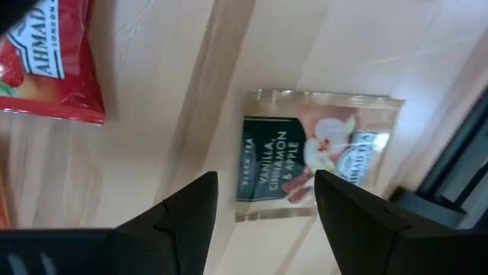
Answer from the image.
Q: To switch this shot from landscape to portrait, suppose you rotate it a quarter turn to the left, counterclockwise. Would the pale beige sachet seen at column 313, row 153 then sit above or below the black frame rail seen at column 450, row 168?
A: below
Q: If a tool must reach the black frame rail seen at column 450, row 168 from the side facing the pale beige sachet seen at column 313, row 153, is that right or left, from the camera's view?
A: left
